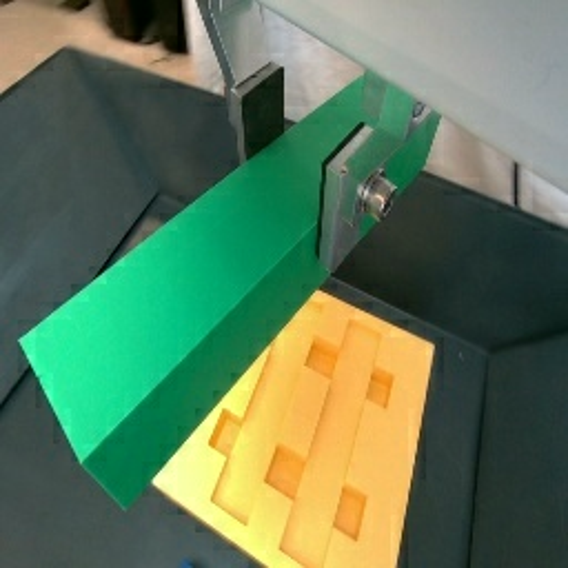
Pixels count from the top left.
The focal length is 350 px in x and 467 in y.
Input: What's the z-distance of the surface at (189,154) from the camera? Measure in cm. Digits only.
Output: 51.5
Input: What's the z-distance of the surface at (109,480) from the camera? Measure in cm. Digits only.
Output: 10.2
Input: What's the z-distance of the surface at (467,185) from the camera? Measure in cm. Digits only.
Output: 41.5
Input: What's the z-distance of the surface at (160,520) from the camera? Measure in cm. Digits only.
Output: 36.8
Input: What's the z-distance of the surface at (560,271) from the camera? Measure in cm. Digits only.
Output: 36.2
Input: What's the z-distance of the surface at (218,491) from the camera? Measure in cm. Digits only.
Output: 33.9
